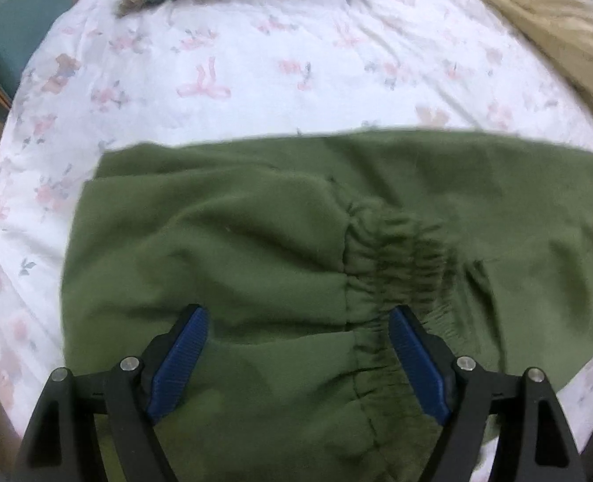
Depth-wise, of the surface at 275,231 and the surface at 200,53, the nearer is the surface at 275,231.
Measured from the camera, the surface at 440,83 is two hundred twenty-six millimetres away.
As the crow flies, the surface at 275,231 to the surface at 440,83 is two hundred fifty-six millimetres.
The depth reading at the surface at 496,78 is two hundred thirty-nine millimetres.
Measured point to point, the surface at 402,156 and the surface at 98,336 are two hundred three millimetres apart.
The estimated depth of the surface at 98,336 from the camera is one hundred five millimetres.
